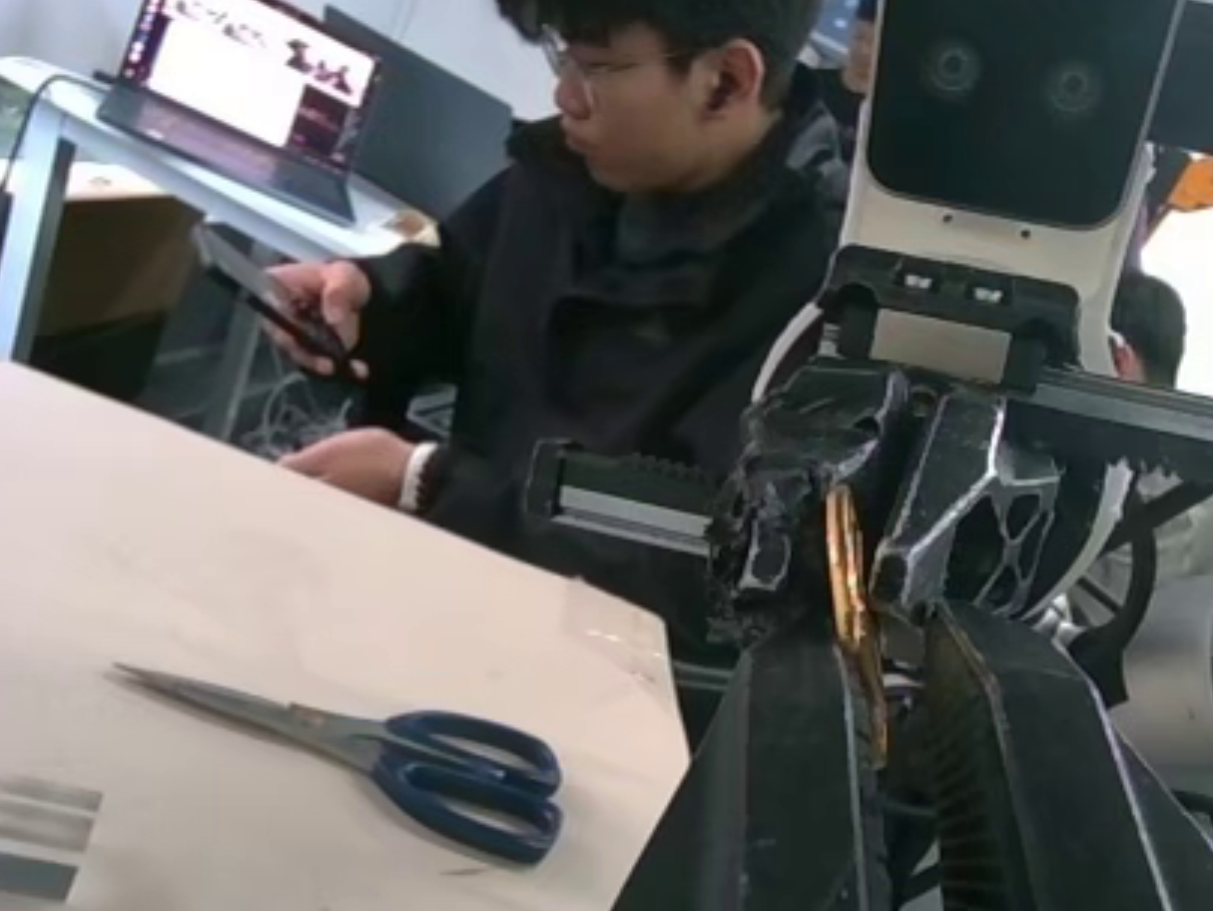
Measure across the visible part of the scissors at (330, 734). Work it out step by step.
True size ≈ 16.7 cm
Edge pixels: (125, 666), (559, 811)
Size in pixels = √((559 − 125)² + (811 − 666)²) = 458 px
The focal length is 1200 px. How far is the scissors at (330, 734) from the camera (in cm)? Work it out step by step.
Depth = focal length × true size / size in pixels = 1200 × 16.7 / 458 = 43.8 cm
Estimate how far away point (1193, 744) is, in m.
0.353
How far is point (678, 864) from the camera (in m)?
0.066
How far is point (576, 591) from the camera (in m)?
0.742
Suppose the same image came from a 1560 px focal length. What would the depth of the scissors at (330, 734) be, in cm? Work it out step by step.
Depth = focal length × true size / size in pixels = 1560 × 16.7 / 458 = 56.9 cm
